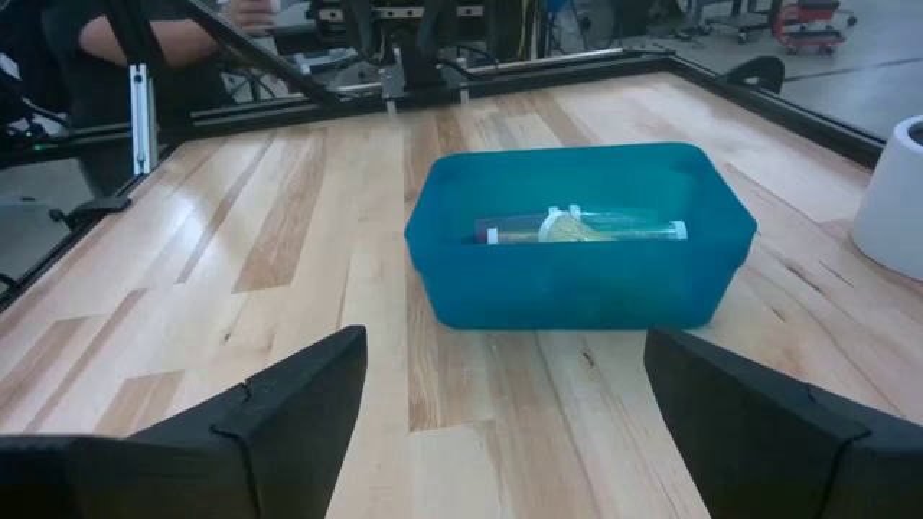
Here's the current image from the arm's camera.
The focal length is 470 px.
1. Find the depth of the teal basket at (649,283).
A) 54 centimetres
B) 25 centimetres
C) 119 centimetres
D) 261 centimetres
B
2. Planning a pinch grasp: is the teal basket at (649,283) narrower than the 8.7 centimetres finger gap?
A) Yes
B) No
B
